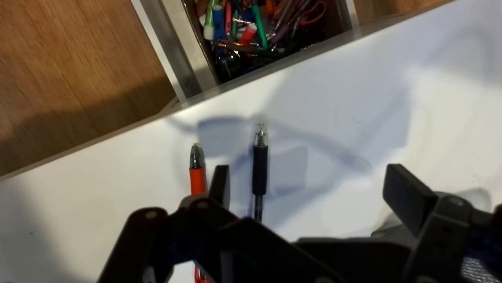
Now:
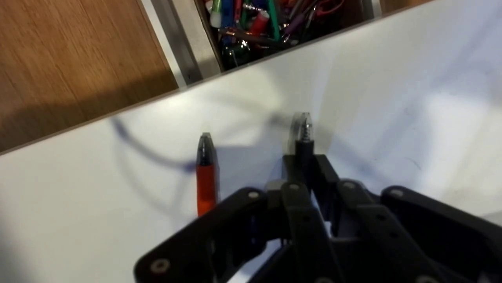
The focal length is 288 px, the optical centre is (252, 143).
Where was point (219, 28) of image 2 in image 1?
[211, 41]
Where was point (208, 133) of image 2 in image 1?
[197, 143]
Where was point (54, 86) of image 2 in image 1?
[61, 94]
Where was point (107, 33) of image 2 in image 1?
[109, 42]
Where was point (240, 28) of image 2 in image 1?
[231, 40]
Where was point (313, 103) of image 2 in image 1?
[278, 116]
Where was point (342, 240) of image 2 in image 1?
on the gripper
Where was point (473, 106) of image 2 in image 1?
[408, 114]
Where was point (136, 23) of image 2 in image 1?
[136, 32]
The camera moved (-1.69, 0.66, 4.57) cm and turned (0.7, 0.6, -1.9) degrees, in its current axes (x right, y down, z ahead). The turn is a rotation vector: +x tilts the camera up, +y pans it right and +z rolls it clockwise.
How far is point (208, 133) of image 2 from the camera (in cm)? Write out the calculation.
In image 1: (197, 143)
Lens distortion: small
With the camera's turn undone = (197, 143) rotated by (-0.7, -0.6, 1.9) degrees = (194, 145)
Parallax in x = 194 − 208 = -14 px
Pixels from centre = 194 − 252 = -58 px
Depth = (focal length × move right − pixels from centre × move ahead) ÷ parallax = (288 × (-1.69) − (-58) × 4.57) ÷ (-14) = (-486.72 − (-265.06)) ÷ (-14) = -221.66 ÷ (-14) = 15.8 cm
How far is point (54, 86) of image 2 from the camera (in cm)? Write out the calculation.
In image 1: (61, 94)
Lens distortion: small
With the camera's turn undone = (61, 94) rotated by (-0.7, -0.6, 1.9) degrees = (59, 91)
Parallax in x = 59 − 54 = 5 px, too small to triangulate
Estimated depth ≈ 81.9 cm
